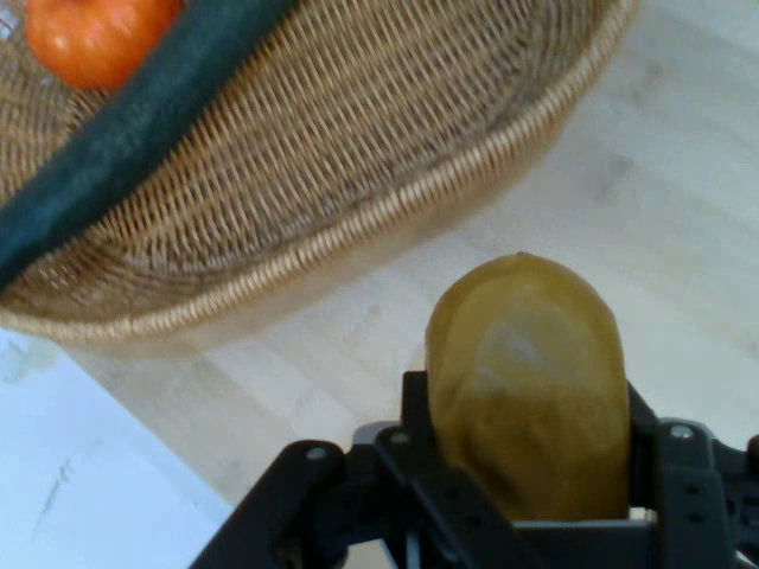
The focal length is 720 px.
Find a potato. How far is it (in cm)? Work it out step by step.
Position in the image: (528, 378)
Edge pixels: (429, 394), (625, 382)
Size in the image = sqrt((625 - 429)**2 + (394 - 382)**2) = 196 px
Real size ~ 4.1 cm
Distance = focal length * real size / size in the image = 720 * 4.1 / 196 = 15.1 cm
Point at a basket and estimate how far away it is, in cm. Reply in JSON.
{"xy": [355, 225], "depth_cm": 26.5}
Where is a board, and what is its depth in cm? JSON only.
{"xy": [664, 178], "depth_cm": 31.6}
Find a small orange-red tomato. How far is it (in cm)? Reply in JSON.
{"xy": [89, 37], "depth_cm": 35.4}
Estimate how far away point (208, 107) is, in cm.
34.7
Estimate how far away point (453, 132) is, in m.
0.34
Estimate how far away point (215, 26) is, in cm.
33.8
